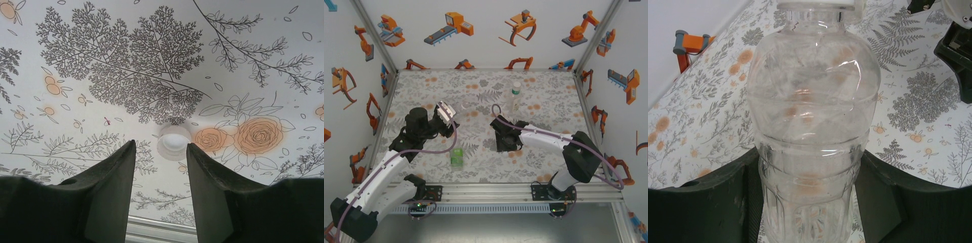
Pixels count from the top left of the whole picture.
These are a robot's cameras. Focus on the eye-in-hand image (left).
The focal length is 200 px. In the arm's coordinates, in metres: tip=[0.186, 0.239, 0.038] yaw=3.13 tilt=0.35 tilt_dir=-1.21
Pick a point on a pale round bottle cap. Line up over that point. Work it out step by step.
Pale round bottle cap: pixel (173, 142)
Spot straight below the gripper: (165, 125)
Error right in the image ≈ 0.008 m
Error up in the image ≈ -0.018 m
Image right, in the arm's axes = (cos(yaw), sin(yaw)) = (cos(3.13), sin(3.13)) = (-1.000, 0.012)
Image up, in the arm's axes = (-sin(yaw), cos(yaw)) = (-0.012, -1.000)
Move = error right × image right + error up × image up = 0.008 × (-1.000, 0.012) + (-0.018) × (-0.012, -1.000) = (-0.008, 0.018) m
New position = tip + move = (0.186, 0.239) + (-0.008, 0.018) = (0.178, 0.257) m
Length of the move = √((-0.008)² + 0.018²) = 0.01970 m
Already lined up (within 0.02 m)? 0.01970 < 0.02, so yes
